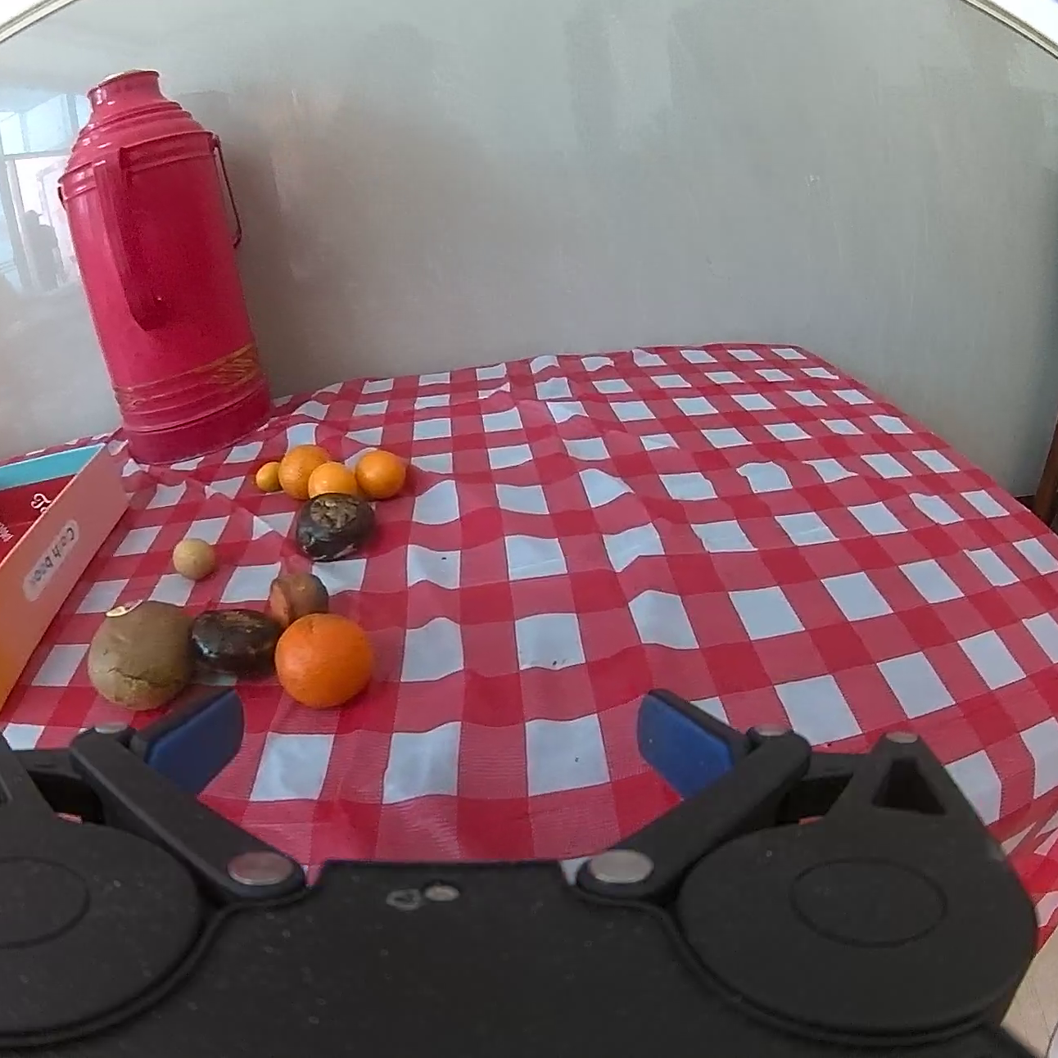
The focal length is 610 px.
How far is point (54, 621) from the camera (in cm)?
33.0
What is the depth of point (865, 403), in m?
0.436
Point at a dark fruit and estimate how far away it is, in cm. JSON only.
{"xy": [332, 523], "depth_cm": 33.6}
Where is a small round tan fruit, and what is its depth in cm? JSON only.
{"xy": [196, 557], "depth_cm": 33.5}
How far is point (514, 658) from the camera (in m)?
0.263
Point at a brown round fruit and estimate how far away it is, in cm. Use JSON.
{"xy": [141, 660], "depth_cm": 24.7}
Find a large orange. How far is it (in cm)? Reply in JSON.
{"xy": [323, 653], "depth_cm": 24.1}
